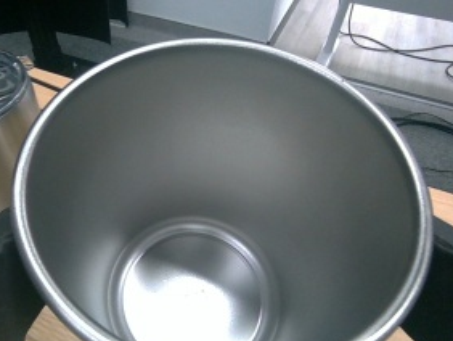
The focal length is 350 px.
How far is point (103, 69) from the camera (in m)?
0.08
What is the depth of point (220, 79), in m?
0.10
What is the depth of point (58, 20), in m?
1.35
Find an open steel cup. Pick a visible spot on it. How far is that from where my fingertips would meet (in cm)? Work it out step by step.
Where the fingertips would meet: pixel (205, 219), depth ≈ 11.2 cm
Open steel cup: pixel (224, 209), depth ≈ 12.3 cm
Ahead = object depth - fingertip depth = 12.3 - 11.2 = 1.1 cm
Right of the fingertips ≈ 0.8 cm
Down from the fingertips ≈ -0.3 cm
Distance = sqrt(ahead^2 + right^2 + down^2) = sqrt(1.1^2 + 0.8^2 + (-0.3)^2) = 1.4 cm
